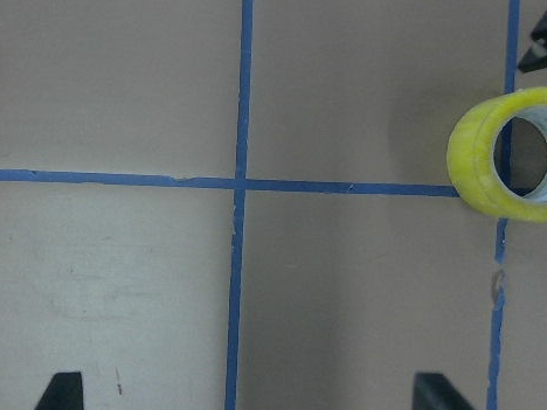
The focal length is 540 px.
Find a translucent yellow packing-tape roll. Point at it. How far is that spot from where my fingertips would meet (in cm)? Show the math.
Where the fingertips would meet: pixel (243, 385), depth ~ 16.0 cm
Translucent yellow packing-tape roll: pixel (545, 108), depth ~ 45.2 cm
Forward = object depth - fingertip depth = 45.2 - 16.0 = 29.2 cm
Right of the fingertips ~ 27.4 cm
Down from the fingertips ~ -12.7 cm
Straight-line distance = sqrt(forward**2 + right**2 + down**2) = sqrt(29.2**2 + 27.4**2 + (-12.7)**2) = 42.0 cm
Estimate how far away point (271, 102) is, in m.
0.497
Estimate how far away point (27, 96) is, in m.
0.499
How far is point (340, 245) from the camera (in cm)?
49.8
